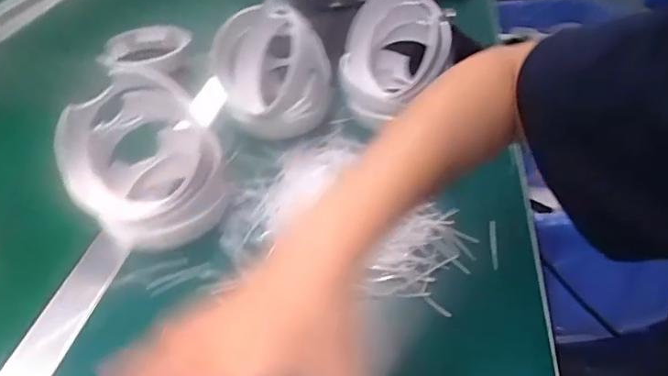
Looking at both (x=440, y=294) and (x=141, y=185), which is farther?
(x=141, y=185)

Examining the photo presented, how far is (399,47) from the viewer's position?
2.073 ft

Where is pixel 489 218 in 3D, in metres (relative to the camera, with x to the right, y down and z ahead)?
(0.139, 0.027, 0.457)

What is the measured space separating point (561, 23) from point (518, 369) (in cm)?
120.0

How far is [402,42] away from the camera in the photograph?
2.050 feet

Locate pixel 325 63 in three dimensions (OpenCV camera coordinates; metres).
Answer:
(-0.010, -0.146, 0.616)

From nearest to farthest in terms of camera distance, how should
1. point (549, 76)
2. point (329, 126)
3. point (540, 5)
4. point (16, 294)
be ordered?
point (549, 76) < point (329, 126) < point (16, 294) < point (540, 5)

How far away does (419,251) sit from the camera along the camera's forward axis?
436mm

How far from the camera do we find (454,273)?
418mm

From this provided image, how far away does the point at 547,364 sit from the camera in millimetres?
352

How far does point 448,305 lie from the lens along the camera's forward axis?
0.392 metres

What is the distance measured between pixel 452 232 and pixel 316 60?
28.4cm

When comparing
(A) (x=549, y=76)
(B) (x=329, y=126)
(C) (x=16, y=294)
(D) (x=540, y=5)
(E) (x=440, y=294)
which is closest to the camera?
(A) (x=549, y=76)

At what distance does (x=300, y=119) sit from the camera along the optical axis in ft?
1.873

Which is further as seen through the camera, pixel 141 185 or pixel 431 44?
pixel 431 44

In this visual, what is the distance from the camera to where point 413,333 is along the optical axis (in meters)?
0.375

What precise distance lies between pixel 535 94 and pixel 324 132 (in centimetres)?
29.4

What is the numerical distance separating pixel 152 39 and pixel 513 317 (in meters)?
0.630

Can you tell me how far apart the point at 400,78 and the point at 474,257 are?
0.300 metres

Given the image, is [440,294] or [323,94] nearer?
[440,294]

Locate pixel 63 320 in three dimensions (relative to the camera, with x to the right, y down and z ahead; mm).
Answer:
(-222, 109, 428)

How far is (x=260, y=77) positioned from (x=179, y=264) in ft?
0.973

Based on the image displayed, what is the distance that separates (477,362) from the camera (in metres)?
0.359
